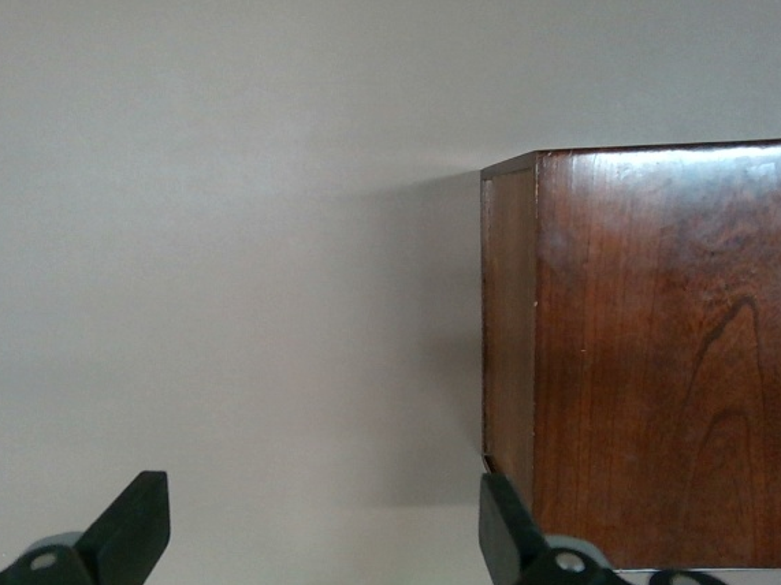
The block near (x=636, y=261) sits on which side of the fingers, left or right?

Easy: right.

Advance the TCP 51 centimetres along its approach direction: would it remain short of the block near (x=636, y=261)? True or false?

False.

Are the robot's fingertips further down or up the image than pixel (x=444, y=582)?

The robot's fingertips are further up in the image.

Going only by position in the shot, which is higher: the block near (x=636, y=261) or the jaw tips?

In the shot, the block near (x=636, y=261) appears higher than the jaw tips.

